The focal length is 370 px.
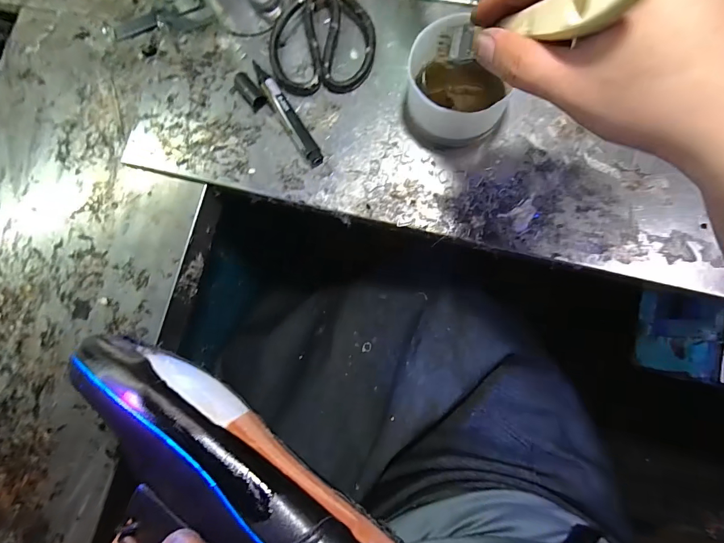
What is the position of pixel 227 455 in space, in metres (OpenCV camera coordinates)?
(-0.074, 0.101, 0.204)

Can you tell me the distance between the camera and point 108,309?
377mm

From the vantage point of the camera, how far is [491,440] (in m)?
0.43

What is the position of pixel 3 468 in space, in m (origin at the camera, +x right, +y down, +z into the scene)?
(-0.353, 0.195, 0.369)

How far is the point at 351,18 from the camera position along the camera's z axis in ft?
1.27

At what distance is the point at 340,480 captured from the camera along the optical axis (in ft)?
1.42

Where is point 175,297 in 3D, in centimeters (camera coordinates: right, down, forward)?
(-18.9, 2.7, 37.9)

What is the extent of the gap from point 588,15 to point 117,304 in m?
0.43

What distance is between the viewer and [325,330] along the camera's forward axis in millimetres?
539

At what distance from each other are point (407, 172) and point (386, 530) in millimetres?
289

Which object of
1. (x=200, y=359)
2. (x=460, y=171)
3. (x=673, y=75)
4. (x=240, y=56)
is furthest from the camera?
(x=200, y=359)

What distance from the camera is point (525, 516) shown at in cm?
35.8

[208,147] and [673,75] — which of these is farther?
[208,147]

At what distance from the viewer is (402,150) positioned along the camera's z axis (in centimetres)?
36.6

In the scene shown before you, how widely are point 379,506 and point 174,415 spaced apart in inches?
11.22

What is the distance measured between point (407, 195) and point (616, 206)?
188mm

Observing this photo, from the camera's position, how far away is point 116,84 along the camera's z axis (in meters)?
0.41

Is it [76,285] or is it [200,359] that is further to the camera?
[200,359]

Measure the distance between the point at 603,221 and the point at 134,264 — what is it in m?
0.45

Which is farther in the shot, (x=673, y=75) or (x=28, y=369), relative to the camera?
(x=28, y=369)

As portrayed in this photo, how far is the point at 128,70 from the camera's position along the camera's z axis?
413 mm

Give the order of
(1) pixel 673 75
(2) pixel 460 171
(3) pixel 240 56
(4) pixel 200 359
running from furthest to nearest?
(4) pixel 200 359 → (3) pixel 240 56 → (2) pixel 460 171 → (1) pixel 673 75

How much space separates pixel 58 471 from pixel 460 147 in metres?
0.50
